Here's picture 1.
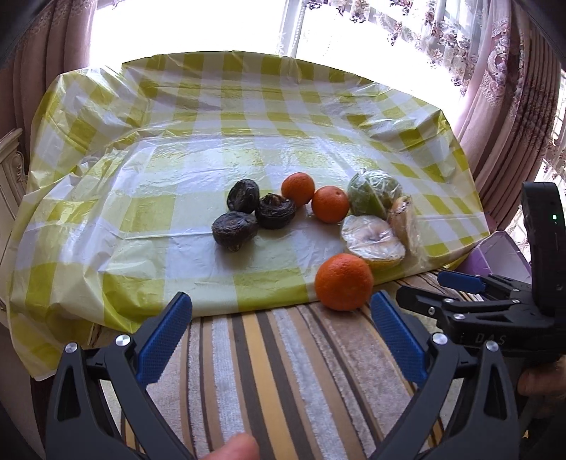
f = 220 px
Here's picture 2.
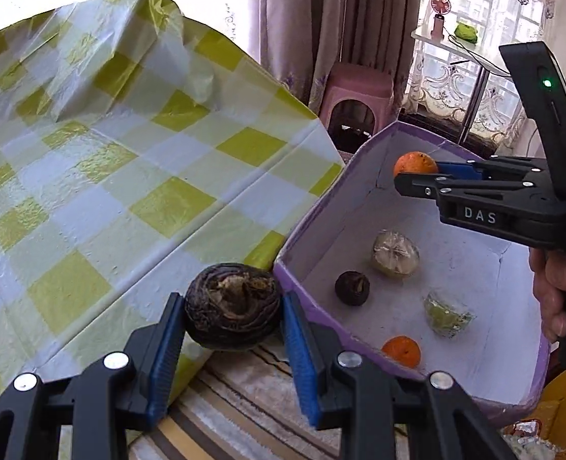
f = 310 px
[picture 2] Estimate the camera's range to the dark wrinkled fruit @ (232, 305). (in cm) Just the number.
10.9
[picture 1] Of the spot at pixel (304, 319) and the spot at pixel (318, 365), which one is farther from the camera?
spot at pixel (304, 319)
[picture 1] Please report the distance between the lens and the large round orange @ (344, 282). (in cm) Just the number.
14.6
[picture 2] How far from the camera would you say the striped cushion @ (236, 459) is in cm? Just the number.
13.2
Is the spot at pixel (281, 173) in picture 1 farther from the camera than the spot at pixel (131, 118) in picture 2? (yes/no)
No.
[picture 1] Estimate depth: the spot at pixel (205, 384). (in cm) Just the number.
10.5
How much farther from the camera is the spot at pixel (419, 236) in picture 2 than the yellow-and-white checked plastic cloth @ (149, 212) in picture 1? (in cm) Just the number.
21.1
